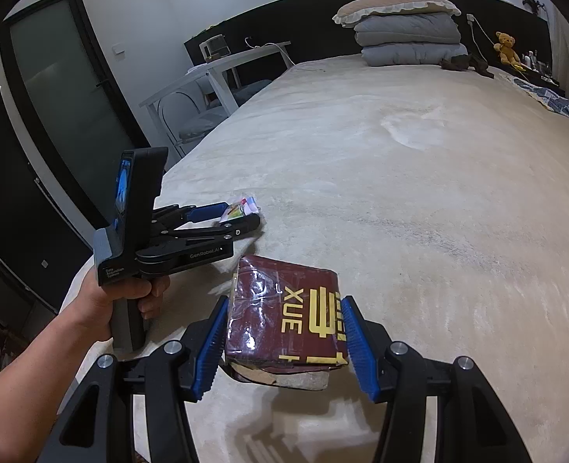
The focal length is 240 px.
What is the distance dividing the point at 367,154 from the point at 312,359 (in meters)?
0.312

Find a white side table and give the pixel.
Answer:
(216, 73)

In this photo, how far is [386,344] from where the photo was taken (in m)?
0.077

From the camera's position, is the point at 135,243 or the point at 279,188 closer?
the point at 135,243

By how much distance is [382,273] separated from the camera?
0.201 m

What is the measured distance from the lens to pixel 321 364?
89mm

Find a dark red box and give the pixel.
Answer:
(287, 316)

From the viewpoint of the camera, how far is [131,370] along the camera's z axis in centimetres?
6.2

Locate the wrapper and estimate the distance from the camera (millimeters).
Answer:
(242, 208), 276 millimeters

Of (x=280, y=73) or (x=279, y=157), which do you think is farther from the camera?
(x=280, y=73)

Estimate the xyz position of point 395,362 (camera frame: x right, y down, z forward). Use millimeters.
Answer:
(38, 44, 66)

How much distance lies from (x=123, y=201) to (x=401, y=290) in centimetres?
23.9

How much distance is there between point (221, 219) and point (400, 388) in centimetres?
26.2

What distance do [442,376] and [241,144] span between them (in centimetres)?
52.9

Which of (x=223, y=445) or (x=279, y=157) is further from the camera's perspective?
(x=279, y=157)

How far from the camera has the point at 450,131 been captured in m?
0.315

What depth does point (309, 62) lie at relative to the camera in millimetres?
1360

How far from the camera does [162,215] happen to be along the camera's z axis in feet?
0.825

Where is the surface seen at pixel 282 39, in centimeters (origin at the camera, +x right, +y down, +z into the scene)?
(-1.6, -142.1, 135.6)

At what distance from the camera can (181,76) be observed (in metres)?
1.593
